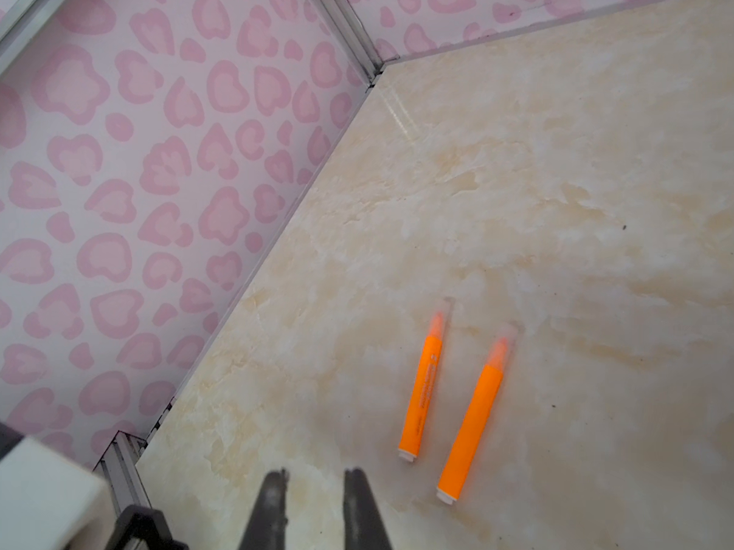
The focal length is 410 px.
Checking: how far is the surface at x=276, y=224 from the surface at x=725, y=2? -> approx. 58.7 cm
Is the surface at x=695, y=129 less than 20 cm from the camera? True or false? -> false
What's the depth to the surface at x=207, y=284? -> approx. 65.0 cm
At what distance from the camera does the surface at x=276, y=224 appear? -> approx. 71.5 cm
